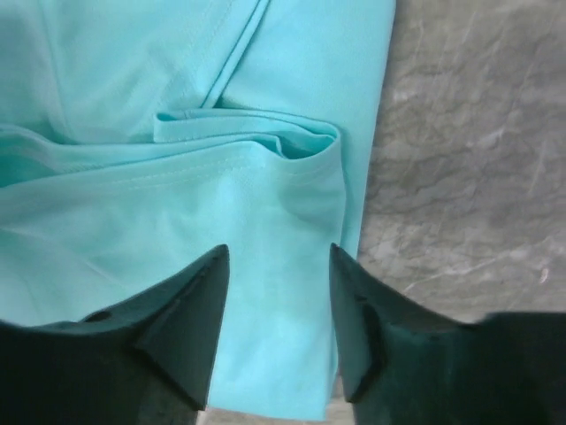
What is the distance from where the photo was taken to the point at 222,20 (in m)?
0.157

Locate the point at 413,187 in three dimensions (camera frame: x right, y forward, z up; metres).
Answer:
(0.064, 0.181, 0.012)

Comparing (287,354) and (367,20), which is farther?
(287,354)

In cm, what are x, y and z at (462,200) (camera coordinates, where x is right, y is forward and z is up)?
(8.9, 18.0, 0.5)

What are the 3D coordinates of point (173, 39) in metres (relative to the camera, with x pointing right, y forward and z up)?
(-0.054, 0.159, 0.079)

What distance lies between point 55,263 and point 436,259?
0.757ft

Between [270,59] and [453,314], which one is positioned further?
[453,314]

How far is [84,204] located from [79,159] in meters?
0.026

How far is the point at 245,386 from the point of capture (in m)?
0.214

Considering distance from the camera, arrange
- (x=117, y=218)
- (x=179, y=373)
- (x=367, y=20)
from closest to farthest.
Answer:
1. (x=179, y=373)
2. (x=367, y=20)
3. (x=117, y=218)

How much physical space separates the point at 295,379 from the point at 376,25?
19.6cm

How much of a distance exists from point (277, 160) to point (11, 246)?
18.1 cm

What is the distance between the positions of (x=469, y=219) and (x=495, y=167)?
2.9 centimetres

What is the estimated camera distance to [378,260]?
199 mm

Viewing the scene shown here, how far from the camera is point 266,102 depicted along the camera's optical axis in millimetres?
165

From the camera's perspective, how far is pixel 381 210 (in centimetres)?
18.8

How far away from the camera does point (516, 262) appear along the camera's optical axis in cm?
18.7

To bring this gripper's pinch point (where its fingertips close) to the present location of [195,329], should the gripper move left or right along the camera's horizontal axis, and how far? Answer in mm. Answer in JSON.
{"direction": "left", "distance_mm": 22}

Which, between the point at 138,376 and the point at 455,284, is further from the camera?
the point at 455,284

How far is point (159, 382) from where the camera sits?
0.073 m

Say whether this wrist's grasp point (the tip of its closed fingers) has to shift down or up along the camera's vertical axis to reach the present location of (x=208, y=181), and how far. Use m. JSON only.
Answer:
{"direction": "up", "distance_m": 0.034}

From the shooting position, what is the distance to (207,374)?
113 millimetres

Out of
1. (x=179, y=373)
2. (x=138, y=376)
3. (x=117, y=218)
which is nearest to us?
(x=138, y=376)

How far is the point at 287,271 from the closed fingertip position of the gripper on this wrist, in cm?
4.3

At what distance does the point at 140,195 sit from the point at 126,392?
5.36 inches

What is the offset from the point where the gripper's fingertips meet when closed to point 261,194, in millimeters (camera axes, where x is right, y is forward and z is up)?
(-9, 25, 27)

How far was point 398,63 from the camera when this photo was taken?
0.531 feet
